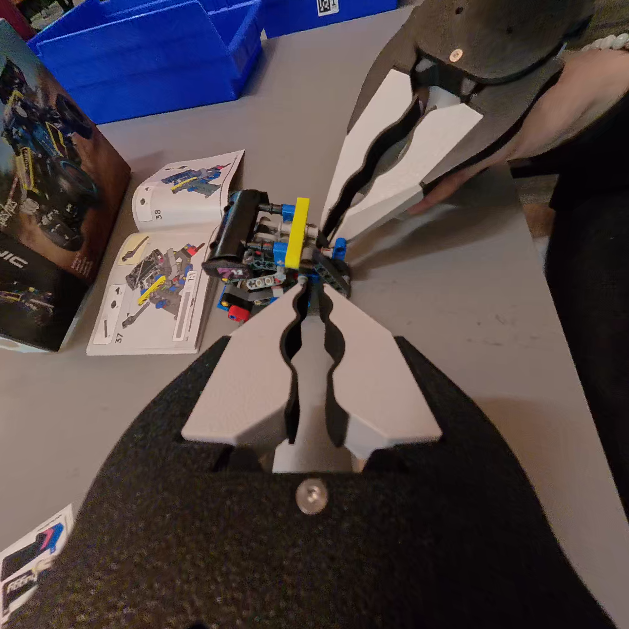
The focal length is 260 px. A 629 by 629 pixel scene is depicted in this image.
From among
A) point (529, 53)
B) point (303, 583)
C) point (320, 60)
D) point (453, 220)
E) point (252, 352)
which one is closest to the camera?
point (303, 583)

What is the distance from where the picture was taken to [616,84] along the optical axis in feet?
0.497

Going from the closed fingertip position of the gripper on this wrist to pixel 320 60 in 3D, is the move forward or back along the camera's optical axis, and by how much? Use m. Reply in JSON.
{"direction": "forward", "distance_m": 0.249}

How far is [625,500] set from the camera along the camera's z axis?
0.425 feet

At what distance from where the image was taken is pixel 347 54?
1.298ft

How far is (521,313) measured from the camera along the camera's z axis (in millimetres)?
171

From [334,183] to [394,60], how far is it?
0.241ft

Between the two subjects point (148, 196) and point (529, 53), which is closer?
point (529, 53)

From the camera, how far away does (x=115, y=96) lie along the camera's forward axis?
401mm

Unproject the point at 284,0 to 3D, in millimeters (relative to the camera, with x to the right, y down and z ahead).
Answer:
(-57, -602, 506)

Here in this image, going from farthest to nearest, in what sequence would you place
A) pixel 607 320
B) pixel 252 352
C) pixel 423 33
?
pixel 607 320 > pixel 423 33 > pixel 252 352

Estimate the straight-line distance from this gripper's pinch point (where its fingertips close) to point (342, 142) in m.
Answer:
0.229

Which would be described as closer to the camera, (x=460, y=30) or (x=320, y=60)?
(x=460, y=30)

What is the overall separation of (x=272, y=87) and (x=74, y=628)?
51.8 cm

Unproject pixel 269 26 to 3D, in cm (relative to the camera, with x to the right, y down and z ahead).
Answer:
(-9.3, -59.1, 54.2)

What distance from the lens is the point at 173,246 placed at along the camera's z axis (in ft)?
0.805

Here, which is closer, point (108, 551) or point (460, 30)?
point (108, 551)

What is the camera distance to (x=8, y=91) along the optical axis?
217 millimetres

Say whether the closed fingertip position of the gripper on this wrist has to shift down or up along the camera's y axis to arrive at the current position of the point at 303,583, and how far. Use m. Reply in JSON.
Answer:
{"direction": "down", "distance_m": 0.055}

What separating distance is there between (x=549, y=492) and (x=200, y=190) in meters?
0.344

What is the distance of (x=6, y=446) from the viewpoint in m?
0.195

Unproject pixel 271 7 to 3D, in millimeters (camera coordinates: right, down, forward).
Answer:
(-83, -599, 515)

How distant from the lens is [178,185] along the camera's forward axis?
276 mm

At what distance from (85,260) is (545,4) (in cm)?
36.3

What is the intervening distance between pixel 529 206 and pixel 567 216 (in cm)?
2.8

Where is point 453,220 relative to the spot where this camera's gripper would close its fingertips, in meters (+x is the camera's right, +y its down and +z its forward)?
(0.114, -0.062, 0.063)

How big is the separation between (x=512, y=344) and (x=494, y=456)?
132 millimetres
